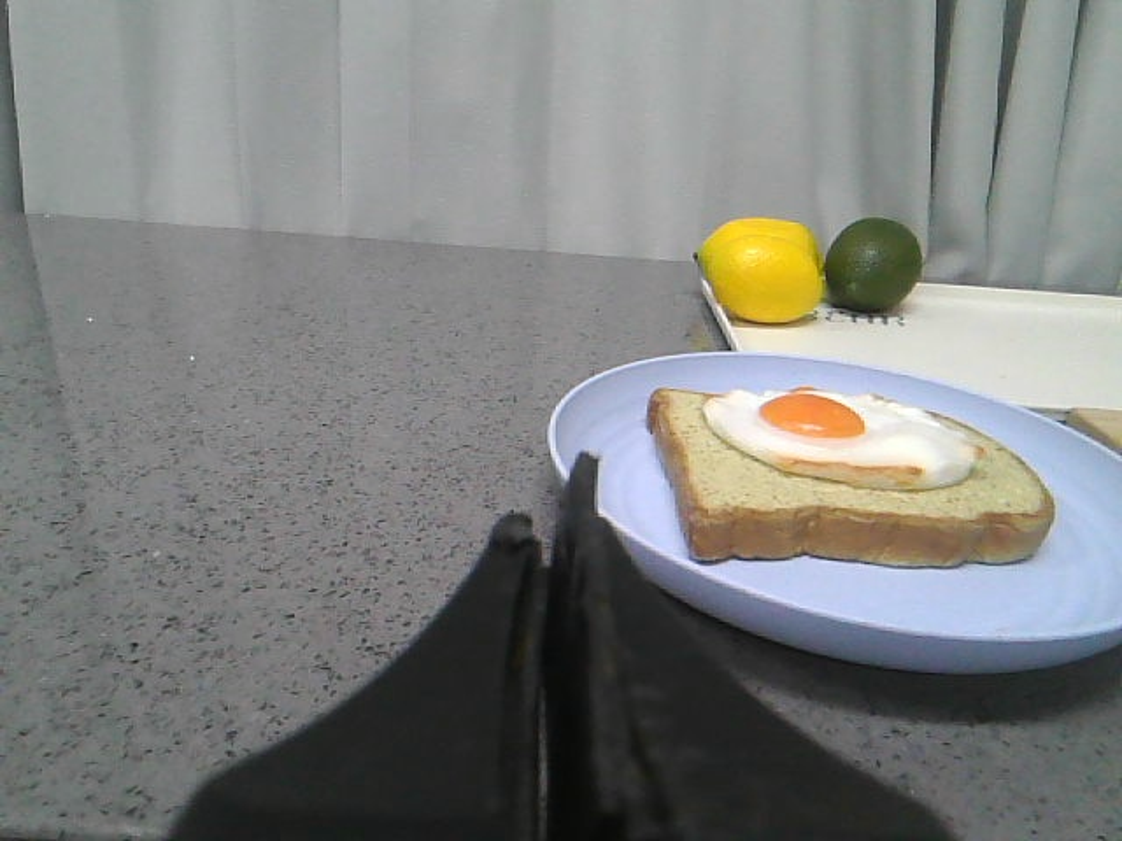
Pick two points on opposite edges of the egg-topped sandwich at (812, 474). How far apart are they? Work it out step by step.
Real size ≈ 14.2 cm
Endpoints: (667, 471), (1042, 481)
Apparent size = √((1042 − 667)² + (481 − 471)²) = 375 px
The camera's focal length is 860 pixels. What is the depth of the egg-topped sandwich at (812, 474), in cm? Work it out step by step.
Depth = focal length × real size ÷ apparent size = 860 × 14.2 ÷ 375 = 32.6 cm
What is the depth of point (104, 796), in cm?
19.7
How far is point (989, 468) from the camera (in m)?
0.335
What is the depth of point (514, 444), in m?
0.388
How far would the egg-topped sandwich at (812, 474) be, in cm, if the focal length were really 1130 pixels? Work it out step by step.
Depth = focal length × real size ÷ apparent size = 1130 × 14.2 ÷ 375 = 42.8 cm
